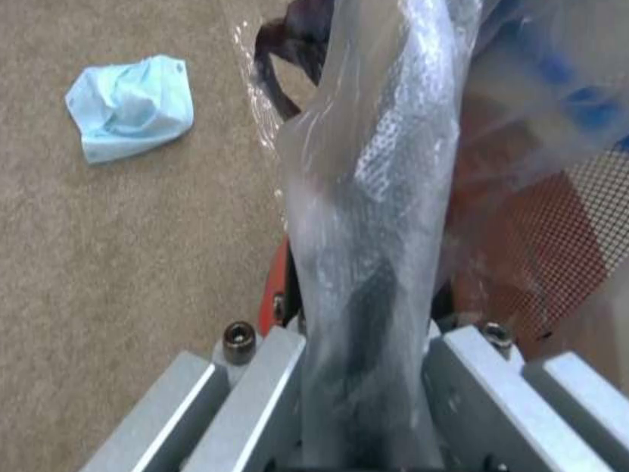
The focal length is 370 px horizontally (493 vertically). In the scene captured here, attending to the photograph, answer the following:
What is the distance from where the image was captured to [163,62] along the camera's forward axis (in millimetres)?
391

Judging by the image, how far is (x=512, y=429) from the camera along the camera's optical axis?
0.215ft

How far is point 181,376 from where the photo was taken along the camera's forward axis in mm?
79

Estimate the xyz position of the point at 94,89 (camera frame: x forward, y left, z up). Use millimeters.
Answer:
(357, 217, 109)

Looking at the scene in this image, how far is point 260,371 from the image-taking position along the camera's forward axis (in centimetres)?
8.0

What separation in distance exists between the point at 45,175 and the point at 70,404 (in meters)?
0.172

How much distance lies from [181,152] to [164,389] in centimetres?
33.9

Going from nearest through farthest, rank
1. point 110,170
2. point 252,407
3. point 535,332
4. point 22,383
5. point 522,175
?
point 252,407, point 522,175, point 535,332, point 22,383, point 110,170

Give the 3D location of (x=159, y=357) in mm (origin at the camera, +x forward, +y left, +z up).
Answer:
(333, 141, -83)

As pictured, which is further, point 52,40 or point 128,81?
point 52,40

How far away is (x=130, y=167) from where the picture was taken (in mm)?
374

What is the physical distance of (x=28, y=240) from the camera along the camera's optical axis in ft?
1.124

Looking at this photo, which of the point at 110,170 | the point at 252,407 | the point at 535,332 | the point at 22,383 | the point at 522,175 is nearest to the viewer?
the point at 252,407

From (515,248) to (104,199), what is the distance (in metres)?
0.358

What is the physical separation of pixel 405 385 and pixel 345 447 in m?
0.020

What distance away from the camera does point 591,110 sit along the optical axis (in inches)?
6.20

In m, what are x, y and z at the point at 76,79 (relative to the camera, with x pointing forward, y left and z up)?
(0.390, 0.259, 0.128)

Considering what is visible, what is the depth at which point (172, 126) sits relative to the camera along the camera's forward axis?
1.224 ft

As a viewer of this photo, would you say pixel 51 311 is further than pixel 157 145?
No

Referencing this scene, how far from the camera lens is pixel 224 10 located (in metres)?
0.438

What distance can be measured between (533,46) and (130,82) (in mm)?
343

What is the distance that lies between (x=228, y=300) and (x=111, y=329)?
0.106 metres

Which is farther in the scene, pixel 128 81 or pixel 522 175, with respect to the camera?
pixel 128 81
